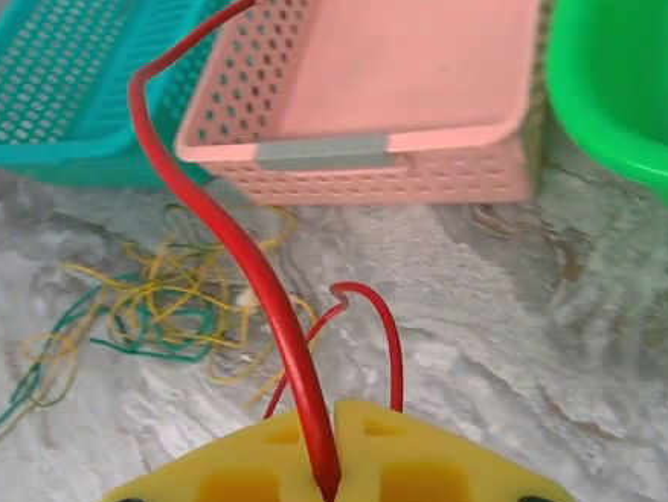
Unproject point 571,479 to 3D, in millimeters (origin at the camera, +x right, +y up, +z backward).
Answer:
(104, -100, -269)

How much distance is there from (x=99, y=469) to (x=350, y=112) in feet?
0.94

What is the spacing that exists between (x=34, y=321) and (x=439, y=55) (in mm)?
372

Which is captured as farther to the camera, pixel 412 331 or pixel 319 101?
pixel 319 101

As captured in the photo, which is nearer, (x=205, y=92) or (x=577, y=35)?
(x=577, y=35)

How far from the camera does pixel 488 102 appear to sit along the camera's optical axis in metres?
0.37

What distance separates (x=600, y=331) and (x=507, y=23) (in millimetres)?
219

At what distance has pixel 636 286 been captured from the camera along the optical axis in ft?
0.95

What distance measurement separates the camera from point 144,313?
0.42 m

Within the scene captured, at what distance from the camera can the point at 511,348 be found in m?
0.30

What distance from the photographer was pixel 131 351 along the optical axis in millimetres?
412

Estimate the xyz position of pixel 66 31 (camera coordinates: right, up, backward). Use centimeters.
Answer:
(-26.1, 21.4, -55.8)

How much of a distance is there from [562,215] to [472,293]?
64mm

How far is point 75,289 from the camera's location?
46.9 cm

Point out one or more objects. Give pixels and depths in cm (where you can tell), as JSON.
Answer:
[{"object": "red cable", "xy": [231, 220]}, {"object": "pink basket", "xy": [368, 154], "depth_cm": 29.2}]

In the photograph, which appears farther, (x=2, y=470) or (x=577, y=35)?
(x=2, y=470)

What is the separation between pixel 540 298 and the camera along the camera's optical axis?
0.31 meters

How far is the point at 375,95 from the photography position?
0.42 m
